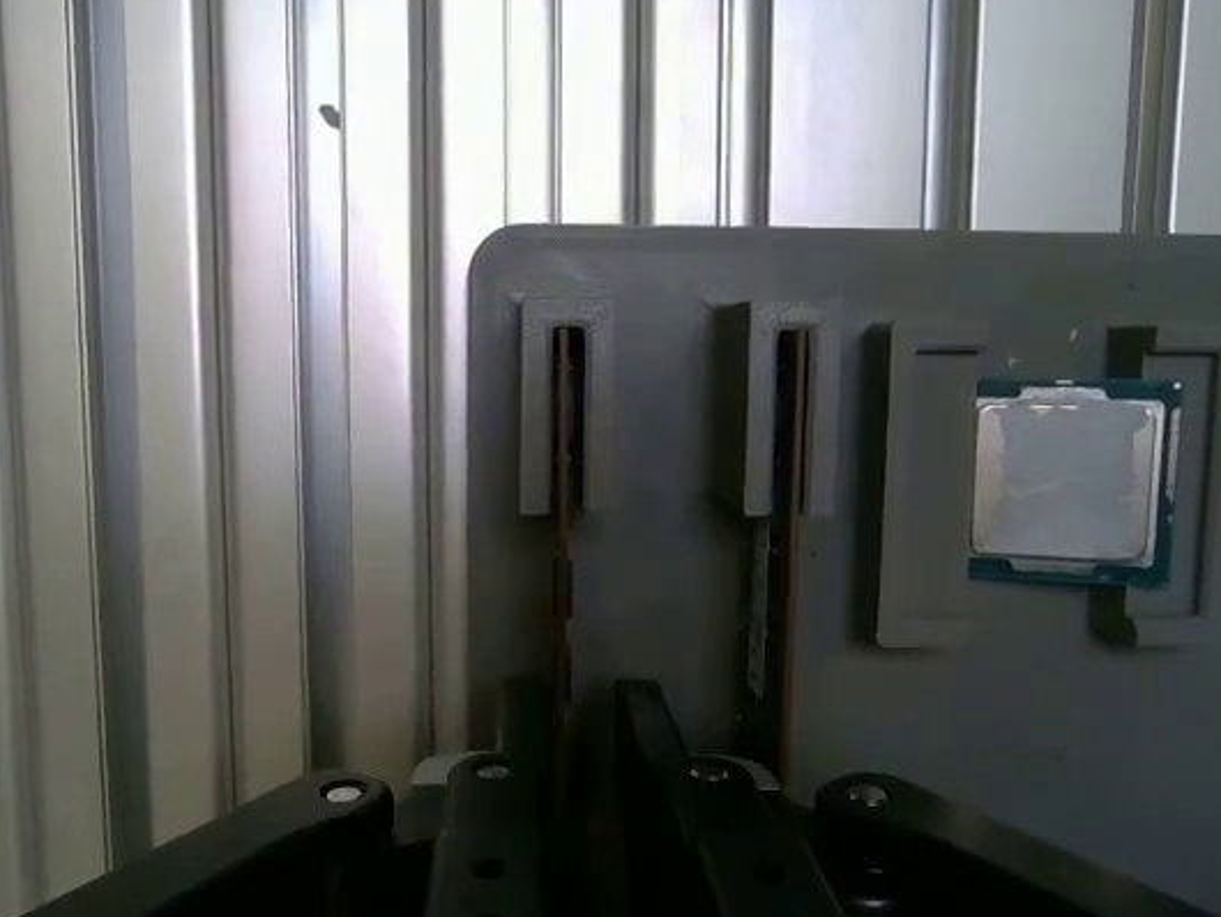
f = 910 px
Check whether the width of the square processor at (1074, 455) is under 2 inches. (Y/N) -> Y
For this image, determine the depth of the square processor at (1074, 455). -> 16.1 centimetres
